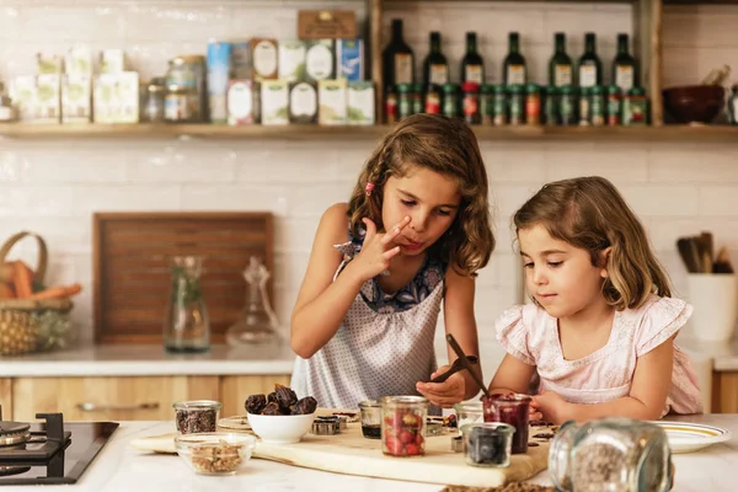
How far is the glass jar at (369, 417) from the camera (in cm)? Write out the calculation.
Opposite edges: (368, 400), (374, 439)
True span ≈ 6.6 cm
Apparent span = √((374 − 368)² + (439 − 400)²) = 39 px
Focal length ≈ 1030 px
Distance from the camera = focal length × true span / apparent span = 1030 × 6.6 / 39 = 174.3 cm
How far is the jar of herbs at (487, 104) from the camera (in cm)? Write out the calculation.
Opposite edges: (487, 83), (486, 125)
True span ≈ 14.8 cm
Apparent span = √((487 − 486)² + (125 − 83)²) = 42 px
Distance from the camera = focal length × true span / apparent span = 1030 × 14.8 / 42 = 363.0 cm
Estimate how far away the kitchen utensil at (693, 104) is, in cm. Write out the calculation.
Opposite edges: (663, 102), (724, 101)
True span ≈ 21.8 cm
Apparent span = √((724 − 663)² + (102 − 101)²) = 61 px
Distance from the camera = focal length × true span / apparent span = 1030 × 21.8 / 61 = 368.1 cm
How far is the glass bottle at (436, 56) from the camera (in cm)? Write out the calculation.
Opposite edges: (435, 31), (435, 83)
True span ≈ 18.9 cm
Apparent span = 83 − 31 = 52 px
Distance from the camera = focal length × true span / apparent span = 1030 × 18.9 / 52 = 374.4 cm
